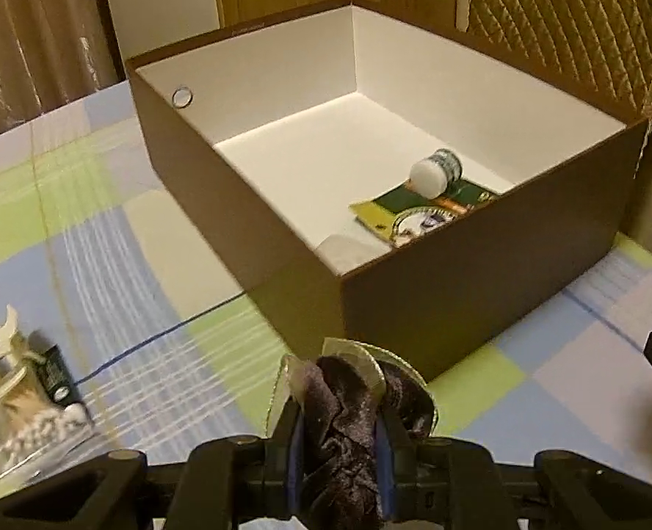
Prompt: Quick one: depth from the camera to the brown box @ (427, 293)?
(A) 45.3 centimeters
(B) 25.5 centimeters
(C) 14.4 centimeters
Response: B

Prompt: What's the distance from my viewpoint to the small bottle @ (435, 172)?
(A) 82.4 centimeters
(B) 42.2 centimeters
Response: B

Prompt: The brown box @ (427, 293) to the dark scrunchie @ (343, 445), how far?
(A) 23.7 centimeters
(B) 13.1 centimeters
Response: B

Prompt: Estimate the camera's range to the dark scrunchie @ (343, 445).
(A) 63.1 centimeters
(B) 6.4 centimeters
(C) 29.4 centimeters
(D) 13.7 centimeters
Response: D

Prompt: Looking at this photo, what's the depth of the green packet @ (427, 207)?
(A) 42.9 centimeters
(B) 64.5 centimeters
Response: A

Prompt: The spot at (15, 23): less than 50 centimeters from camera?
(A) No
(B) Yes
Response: A

